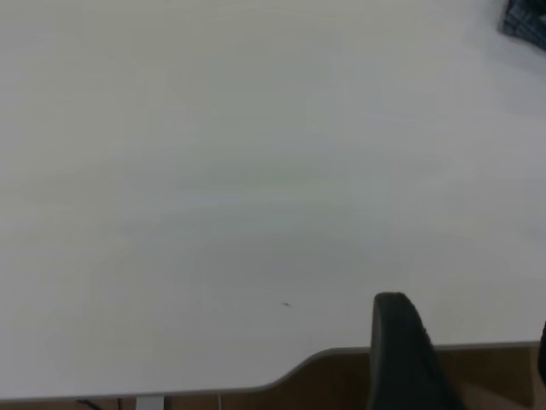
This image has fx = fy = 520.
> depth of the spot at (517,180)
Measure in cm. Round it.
45 centimeters
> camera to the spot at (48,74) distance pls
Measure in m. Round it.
0.51 meters
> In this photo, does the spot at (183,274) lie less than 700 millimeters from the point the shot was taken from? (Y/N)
Y
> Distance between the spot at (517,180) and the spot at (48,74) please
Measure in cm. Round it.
44 centimeters
